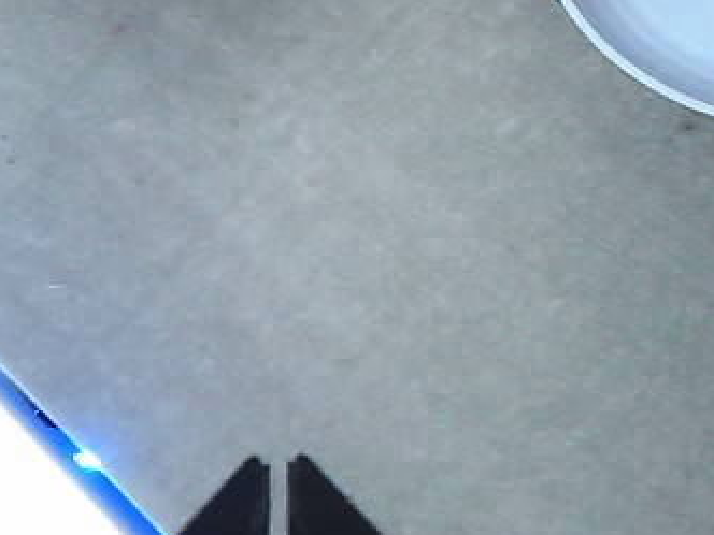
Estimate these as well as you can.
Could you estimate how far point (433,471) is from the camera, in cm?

37.1

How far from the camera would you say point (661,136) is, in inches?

14.7

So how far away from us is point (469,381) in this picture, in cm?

37.4

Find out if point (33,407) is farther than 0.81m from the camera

No.

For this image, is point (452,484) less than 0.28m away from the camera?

No.

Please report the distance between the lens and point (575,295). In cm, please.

37.1

